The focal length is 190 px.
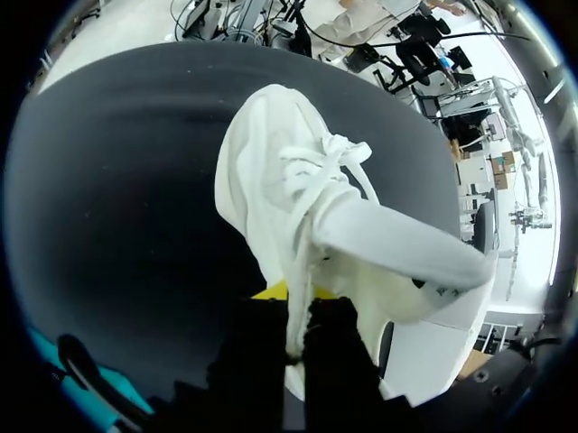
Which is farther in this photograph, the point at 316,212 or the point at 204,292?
the point at 204,292

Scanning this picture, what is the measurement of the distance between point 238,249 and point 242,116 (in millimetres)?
113

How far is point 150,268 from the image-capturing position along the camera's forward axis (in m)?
0.13

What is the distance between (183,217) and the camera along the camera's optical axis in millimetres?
145

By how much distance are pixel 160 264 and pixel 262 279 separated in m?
0.10

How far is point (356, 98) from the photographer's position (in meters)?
0.25

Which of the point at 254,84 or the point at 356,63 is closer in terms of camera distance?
the point at 254,84

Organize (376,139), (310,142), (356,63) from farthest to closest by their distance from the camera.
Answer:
1. (356,63)
2. (376,139)
3. (310,142)

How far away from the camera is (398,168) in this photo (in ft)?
0.89

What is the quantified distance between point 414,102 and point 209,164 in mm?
1866

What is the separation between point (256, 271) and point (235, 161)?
0.326ft

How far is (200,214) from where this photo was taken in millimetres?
151

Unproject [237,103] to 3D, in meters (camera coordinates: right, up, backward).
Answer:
(-0.058, 0.115, -0.171)

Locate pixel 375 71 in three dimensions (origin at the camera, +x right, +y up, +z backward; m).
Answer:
(0.872, 1.496, -1.474)

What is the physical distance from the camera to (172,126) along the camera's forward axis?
0.467 feet

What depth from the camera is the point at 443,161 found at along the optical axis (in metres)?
0.39

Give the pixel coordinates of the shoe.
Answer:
(298, 199)

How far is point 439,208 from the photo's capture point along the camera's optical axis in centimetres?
34.1
